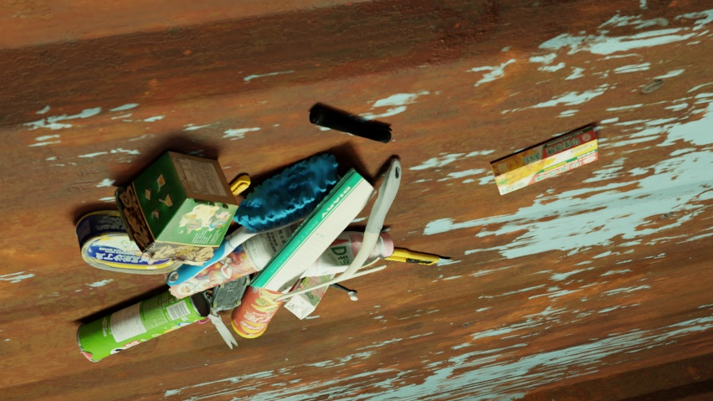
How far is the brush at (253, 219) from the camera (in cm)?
108.2
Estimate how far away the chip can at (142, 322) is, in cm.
133.3
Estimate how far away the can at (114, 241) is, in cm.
105.3
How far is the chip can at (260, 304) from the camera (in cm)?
136.4
